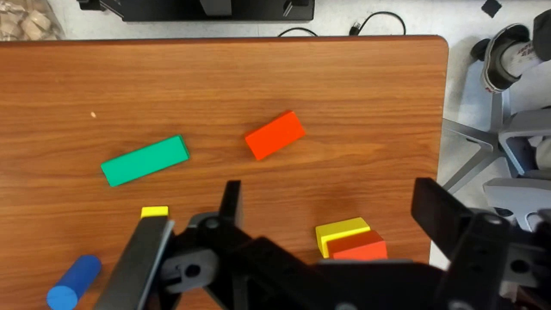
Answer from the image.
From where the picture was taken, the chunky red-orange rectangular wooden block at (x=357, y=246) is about 36.4 cm away.
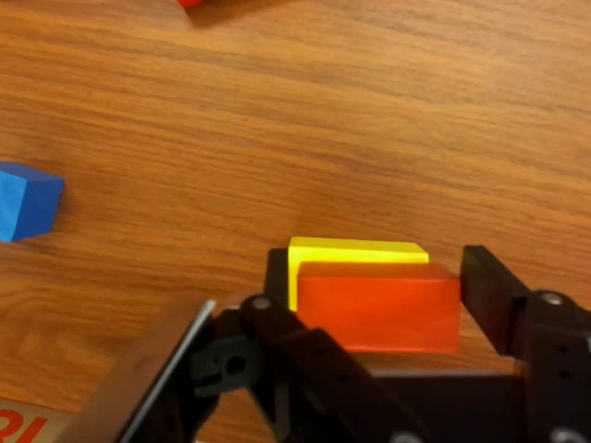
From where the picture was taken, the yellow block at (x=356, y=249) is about 20.7 cm away.
